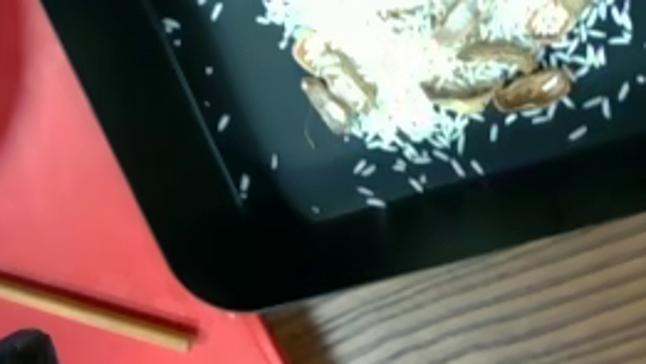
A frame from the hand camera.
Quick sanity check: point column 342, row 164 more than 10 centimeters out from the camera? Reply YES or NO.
YES
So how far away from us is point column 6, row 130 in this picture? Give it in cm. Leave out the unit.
32.8
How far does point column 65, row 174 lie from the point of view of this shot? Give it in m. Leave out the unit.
0.329
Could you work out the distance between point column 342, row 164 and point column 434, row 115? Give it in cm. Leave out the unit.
4.0
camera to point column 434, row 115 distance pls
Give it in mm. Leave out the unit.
273
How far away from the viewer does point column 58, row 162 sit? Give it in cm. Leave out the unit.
32.8
